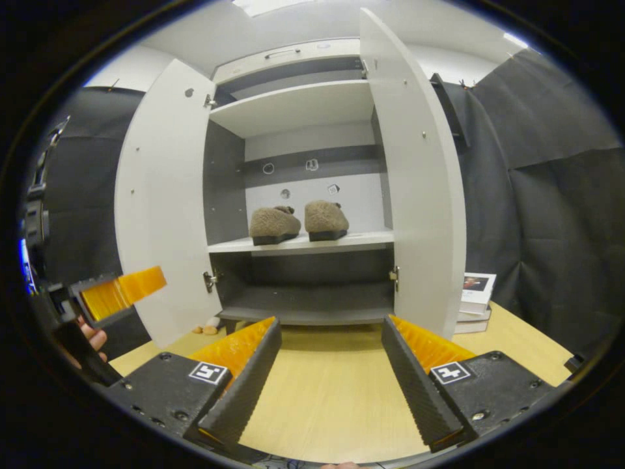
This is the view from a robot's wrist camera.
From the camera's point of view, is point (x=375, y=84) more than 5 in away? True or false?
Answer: true
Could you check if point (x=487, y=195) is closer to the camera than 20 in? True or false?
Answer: false
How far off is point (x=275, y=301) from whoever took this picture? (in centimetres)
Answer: 55.6
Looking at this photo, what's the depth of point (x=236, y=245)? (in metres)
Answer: 0.493
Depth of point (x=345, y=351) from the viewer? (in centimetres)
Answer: 44.2
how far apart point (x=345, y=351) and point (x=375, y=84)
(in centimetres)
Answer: 72.9
